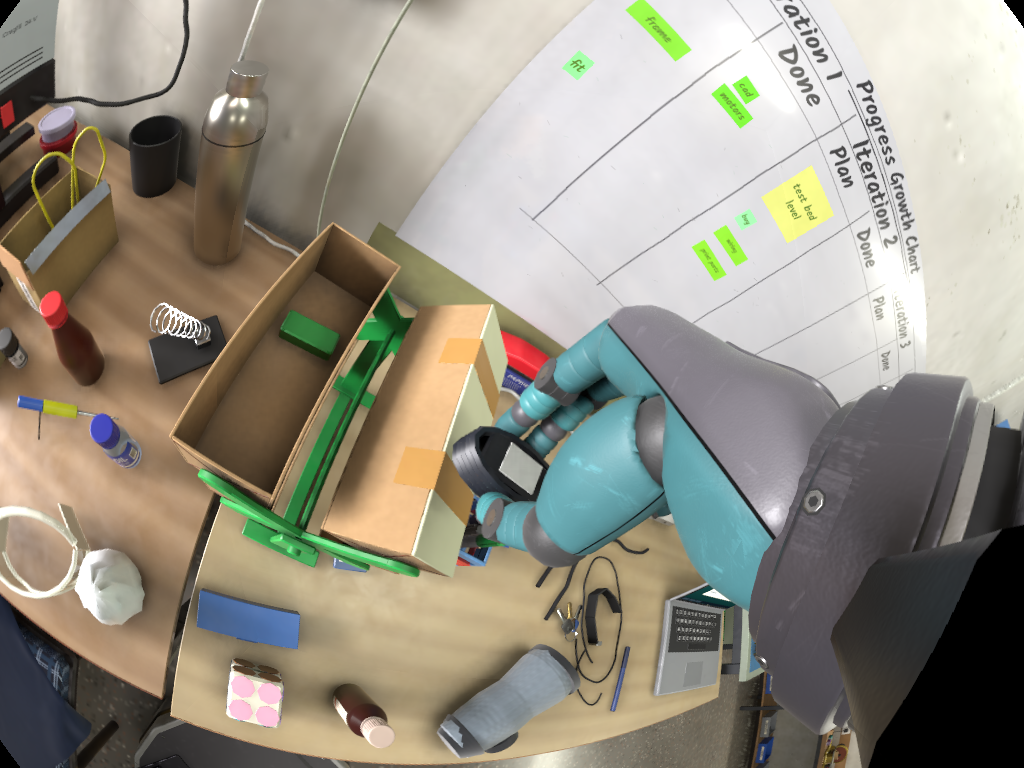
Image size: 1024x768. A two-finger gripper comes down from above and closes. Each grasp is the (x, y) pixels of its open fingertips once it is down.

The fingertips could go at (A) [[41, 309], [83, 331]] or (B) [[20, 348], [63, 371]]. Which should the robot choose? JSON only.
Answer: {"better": "A", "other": "misses"}

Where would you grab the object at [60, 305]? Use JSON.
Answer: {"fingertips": [[45, 342], [79, 310]]}

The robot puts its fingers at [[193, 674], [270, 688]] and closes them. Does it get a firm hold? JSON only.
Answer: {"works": false, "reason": "finger_hits_object"}

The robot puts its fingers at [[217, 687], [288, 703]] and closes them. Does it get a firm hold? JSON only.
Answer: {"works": true}

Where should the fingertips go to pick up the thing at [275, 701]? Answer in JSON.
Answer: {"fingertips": [[218, 680], [288, 699]]}

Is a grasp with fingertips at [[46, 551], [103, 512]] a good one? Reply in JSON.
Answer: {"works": false, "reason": "misses"}

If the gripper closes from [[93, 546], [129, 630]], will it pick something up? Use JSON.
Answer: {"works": true}

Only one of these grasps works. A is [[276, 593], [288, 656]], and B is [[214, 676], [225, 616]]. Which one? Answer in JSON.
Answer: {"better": "A", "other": "finger_hits_object"}

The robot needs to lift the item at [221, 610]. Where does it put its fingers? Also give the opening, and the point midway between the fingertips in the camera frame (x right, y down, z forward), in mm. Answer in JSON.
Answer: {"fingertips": [[246, 645], [251, 591]], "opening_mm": 62, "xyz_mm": [-274, 244, 269]}

